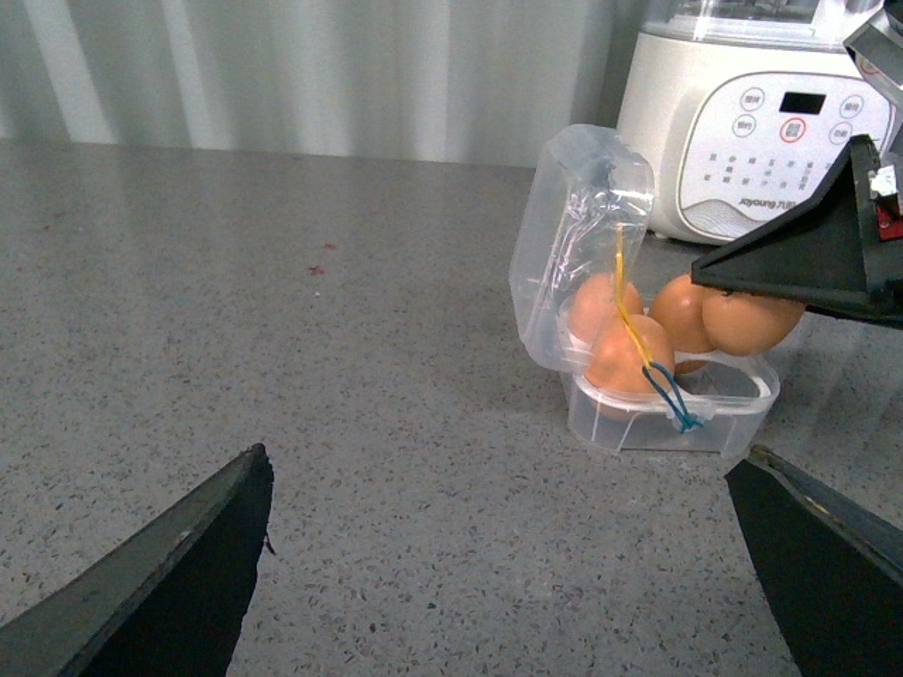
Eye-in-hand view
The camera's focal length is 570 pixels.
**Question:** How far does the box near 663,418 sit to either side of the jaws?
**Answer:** right: 9.0cm

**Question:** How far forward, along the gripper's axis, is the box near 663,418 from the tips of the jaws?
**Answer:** 13.2cm

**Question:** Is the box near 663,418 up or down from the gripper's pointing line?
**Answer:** down

